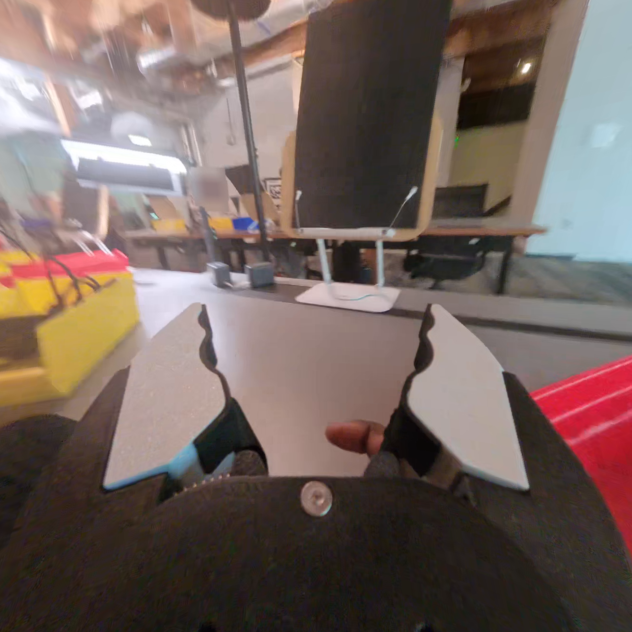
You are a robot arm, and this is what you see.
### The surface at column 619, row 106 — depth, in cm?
~300.7 cm

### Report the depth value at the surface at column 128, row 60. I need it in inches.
~161.6 in

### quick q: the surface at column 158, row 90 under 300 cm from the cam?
no

